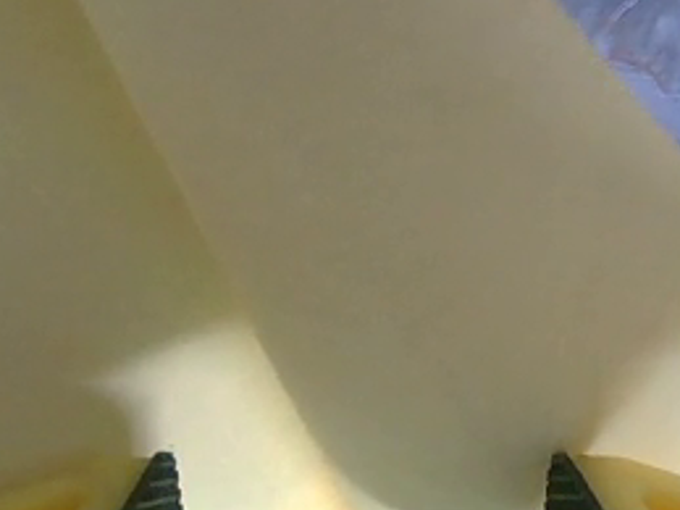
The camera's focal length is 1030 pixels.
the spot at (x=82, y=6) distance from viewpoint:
7.6cm
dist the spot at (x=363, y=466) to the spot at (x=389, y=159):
3.7cm
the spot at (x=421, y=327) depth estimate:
10.3cm
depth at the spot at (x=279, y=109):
8.8cm
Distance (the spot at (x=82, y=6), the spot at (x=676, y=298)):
6.8cm
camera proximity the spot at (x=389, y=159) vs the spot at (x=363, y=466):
the spot at (x=389, y=159)
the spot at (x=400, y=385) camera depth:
10.7cm
